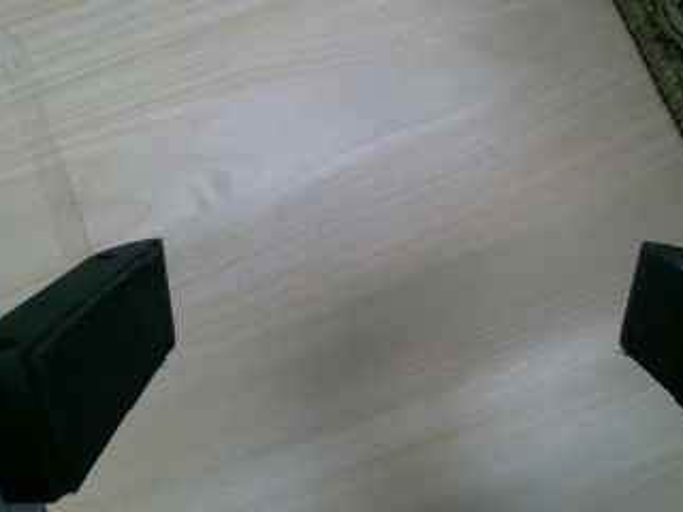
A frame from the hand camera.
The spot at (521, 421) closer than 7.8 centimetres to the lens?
no
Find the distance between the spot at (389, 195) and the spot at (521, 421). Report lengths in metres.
0.08 metres
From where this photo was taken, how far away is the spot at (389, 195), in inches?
6 inches
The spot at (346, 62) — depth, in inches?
6 inches
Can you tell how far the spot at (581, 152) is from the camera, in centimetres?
15 centimetres
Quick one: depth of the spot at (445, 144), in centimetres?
15 centimetres
